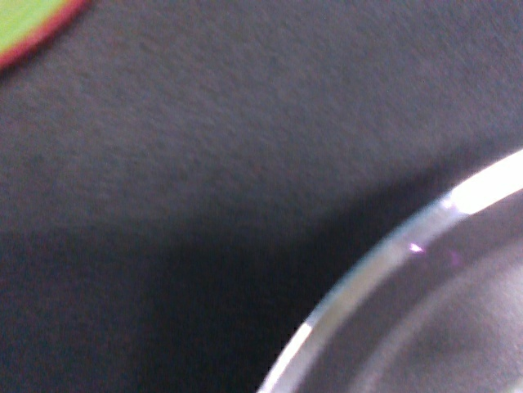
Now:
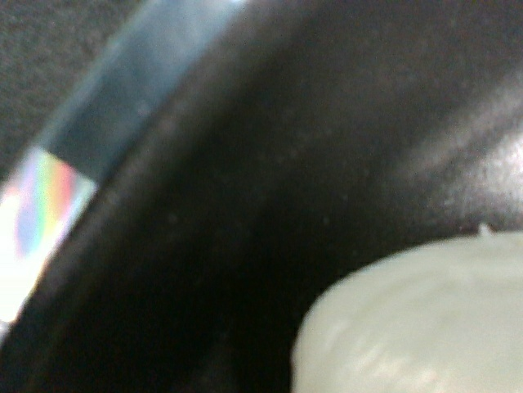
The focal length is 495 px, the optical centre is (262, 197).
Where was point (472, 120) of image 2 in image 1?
[467, 273]
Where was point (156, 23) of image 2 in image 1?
[357, 283]
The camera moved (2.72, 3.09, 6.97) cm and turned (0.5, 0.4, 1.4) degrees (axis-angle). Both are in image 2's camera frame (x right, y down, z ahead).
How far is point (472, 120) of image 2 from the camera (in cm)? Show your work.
Same point in image 1: (467, 273)
Lens distortion: small
With the camera's turn undone = (467, 273) rotated by (-0.5, -0.4, -1.4) degrees = (465, 272)
Parallax in y = 272 - 120 = 152 px
Pixels from centre = 272 - 197 = 75 px
Depth = (focal length * move down - pixels from centre * move ahead) / parallax = (495 * 3.09 - 75 * 6.97) / 152 = (1529.55 - 522.75) / 152 = 1006.8 / 152 = 6.6 cm
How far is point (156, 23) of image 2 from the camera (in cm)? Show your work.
Same point in image 1: (357, 283)
Lens distortion: small
With the camera's turn undone = (357, 283) rotated by (-0.5, -0.4, -1.4) degrees = (356, 285)
Parallax in y = 285 - 23 = 262 px
Pixels from centre = 285 - 197 = 88 px
Depth = (focal length * move down - pixels from centre * move ahead) / parallax = (495 * 3.09 - 88 * 6.97) / 262 = (1529.55 - 613.36) / 262 = 916.19 / 262 = 3.5 cm
